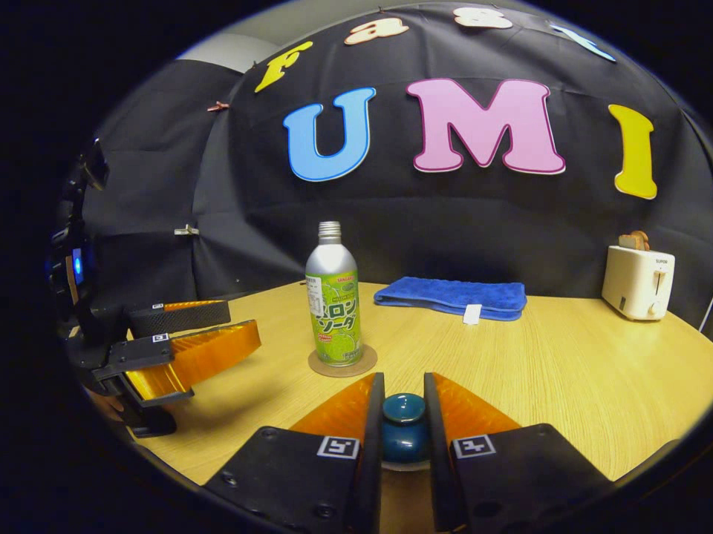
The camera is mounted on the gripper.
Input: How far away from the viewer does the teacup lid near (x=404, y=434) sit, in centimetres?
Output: About 8 centimetres
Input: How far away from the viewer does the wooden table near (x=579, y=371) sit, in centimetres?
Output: About 18 centimetres
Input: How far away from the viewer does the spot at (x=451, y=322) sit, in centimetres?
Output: About 43 centimetres
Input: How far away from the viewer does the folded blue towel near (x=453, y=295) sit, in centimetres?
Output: About 55 centimetres
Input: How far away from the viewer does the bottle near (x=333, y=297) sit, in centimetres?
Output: About 28 centimetres
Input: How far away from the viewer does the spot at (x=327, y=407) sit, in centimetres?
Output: About 10 centimetres
